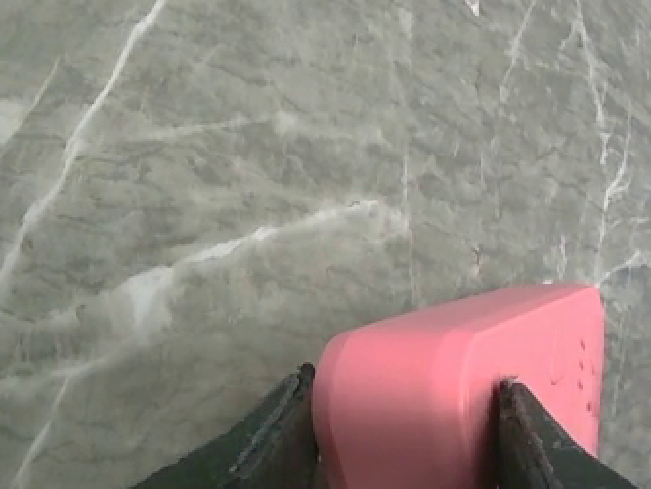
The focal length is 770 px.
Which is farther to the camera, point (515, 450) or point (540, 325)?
point (540, 325)

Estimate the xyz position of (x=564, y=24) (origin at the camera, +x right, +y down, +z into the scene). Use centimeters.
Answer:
(10.8, -10.0, 34.4)

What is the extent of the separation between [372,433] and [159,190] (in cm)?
8.0

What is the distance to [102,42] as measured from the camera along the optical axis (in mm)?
181

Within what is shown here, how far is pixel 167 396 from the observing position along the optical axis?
167mm

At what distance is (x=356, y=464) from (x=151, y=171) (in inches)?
3.31

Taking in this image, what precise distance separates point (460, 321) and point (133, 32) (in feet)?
0.335

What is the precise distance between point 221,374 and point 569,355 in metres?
0.090

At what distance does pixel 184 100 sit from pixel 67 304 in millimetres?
59

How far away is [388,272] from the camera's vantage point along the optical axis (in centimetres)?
22.2

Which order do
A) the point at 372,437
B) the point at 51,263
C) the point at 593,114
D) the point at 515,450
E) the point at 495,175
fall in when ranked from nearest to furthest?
the point at 515,450, the point at 372,437, the point at 51,263, the point at 495,175, the point at 593,114

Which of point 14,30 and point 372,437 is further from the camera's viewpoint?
point 14,30

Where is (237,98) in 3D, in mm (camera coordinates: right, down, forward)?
(-22, -37, 203)

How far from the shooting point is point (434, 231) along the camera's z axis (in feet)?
0.793

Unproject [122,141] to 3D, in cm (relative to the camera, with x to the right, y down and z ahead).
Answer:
(-4.4, -2.2, 17.7)

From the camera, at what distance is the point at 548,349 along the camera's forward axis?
0.179m

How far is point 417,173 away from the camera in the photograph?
9.58 inches

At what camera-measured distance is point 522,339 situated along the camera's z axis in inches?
6.34

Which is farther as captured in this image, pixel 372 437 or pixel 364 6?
pixel 364 6

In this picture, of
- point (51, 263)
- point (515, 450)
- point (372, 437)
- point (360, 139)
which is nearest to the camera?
point (515, 450)

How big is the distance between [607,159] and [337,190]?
0.176 metres

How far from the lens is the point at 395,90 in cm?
24.8

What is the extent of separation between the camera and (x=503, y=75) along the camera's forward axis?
0.295 m
